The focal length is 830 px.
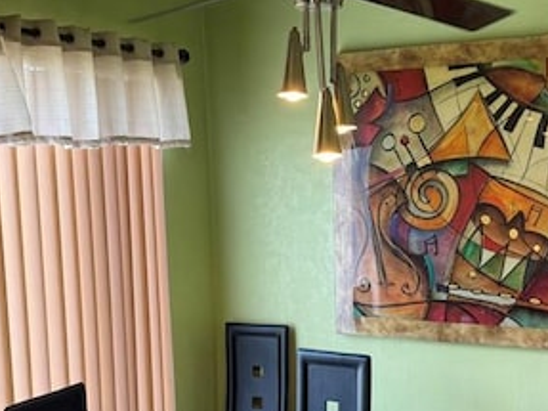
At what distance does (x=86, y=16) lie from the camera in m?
2.93

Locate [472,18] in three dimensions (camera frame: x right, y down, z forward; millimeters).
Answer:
(462, -430, 1970)

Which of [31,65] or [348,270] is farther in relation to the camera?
[348,270]

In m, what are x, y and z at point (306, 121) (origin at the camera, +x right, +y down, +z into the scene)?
(0.13, -0.33, 3.34)

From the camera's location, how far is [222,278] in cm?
355

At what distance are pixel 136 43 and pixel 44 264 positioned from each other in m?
0.83

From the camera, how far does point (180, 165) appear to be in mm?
3393

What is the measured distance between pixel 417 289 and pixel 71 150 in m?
1.33

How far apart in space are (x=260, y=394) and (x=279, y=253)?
581 millimetres

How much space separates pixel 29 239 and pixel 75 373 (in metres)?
0.49

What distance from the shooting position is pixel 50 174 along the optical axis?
2.74 metres

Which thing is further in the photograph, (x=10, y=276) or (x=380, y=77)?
(x=380, y=77)

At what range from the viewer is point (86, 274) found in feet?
9.41

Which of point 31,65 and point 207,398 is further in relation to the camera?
point 207,398

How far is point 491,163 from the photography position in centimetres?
292

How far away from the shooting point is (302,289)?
3.36 meters

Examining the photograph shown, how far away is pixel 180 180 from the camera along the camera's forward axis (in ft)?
11.1

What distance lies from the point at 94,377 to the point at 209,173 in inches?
41.8

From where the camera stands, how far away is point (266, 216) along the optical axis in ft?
11.3

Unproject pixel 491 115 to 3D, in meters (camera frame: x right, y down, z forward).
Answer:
(0.76, -0.31, 2.92)

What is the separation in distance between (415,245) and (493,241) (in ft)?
0.97
